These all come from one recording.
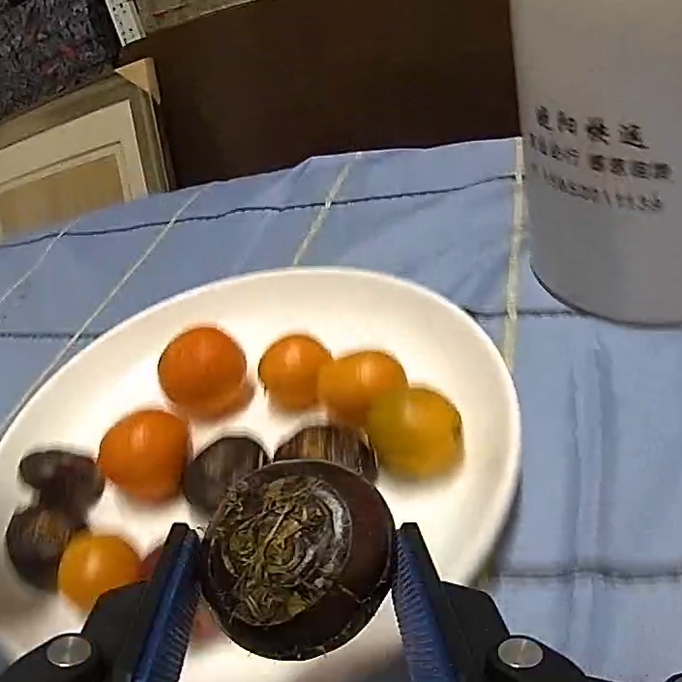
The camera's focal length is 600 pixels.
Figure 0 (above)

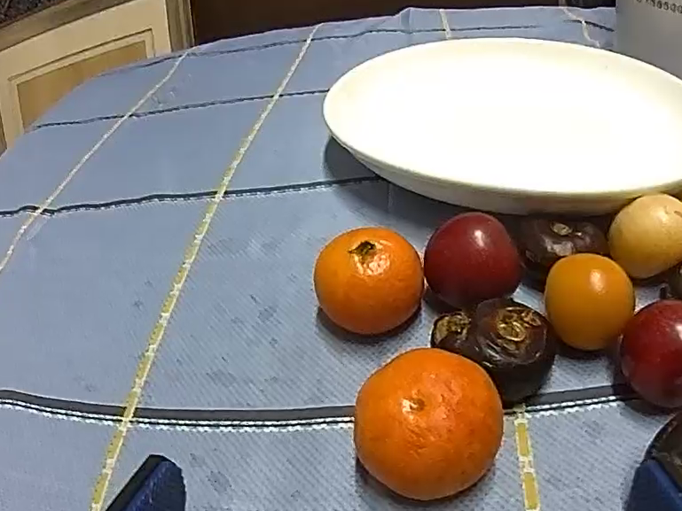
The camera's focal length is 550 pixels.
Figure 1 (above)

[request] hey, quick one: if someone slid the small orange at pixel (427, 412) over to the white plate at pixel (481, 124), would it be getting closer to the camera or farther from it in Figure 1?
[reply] Farther
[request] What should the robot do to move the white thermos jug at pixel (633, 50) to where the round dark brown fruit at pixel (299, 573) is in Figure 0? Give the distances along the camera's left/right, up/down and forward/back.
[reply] Left 147 millimetres, down 183 millimetres, back 93 millimetres
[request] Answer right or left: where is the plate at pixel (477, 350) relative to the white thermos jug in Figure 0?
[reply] Left
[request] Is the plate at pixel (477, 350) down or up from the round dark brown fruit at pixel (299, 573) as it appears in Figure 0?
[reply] Up
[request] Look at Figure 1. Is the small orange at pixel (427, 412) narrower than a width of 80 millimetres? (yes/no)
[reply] Yes
